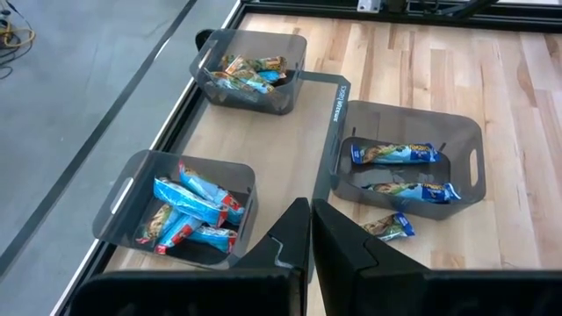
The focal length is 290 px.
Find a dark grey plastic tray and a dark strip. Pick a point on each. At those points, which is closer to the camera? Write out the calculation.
Dark grey plastic tray: at (379, 124), depth ≈ 46.2 cm
Dark strip: at (97, 134), depth ≈ 165.1 cm
Compare the depths: 46.2 < 165.1
Answer: dark grey plastic tray
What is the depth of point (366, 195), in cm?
40.6
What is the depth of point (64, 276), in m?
1.240
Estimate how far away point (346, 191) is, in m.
0.417
